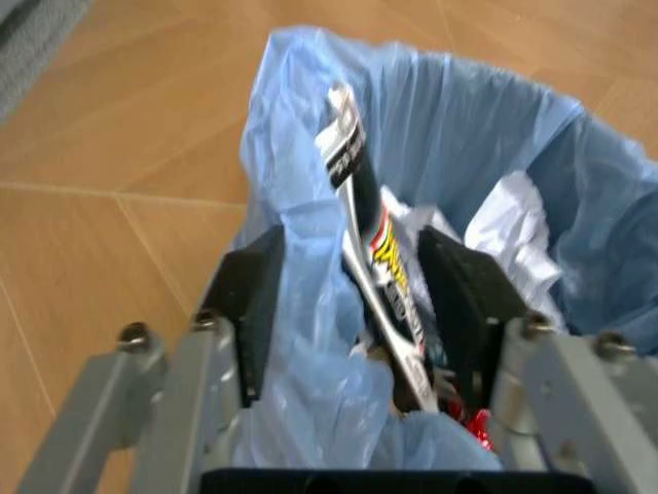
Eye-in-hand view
I'd like the distance from the camera to the spot at pixel x=184, y=132. (Unit: centimetres) A rough figure will do. Leave out the unit.
55

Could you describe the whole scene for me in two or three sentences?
A gripper with two dark fingers reaches over a bin lined with a translucent blue bag, on a floor with a brown wood look. Between the fingers is a shiny black and silver wrapper with colourful printing. Crumpled white material and a bit of something red are also in the bag.

Which lies at the greater depth: the trash bin at x=463, y=112 or the printed wrapper at x=375, y=252?
trash bin

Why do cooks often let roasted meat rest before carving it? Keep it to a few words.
So it keeps its juices

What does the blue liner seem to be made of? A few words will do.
Thin translucent plastic

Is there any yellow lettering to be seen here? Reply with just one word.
Yes

Work out how far the spot at pixel x=442, y=193 is from the camera's viewpoint. (Unit: centimetres) A rough figure will do. Leave out the unit.
29

does the spot at pixel x=172, y=112 sit further than 97cm away from the lens
No

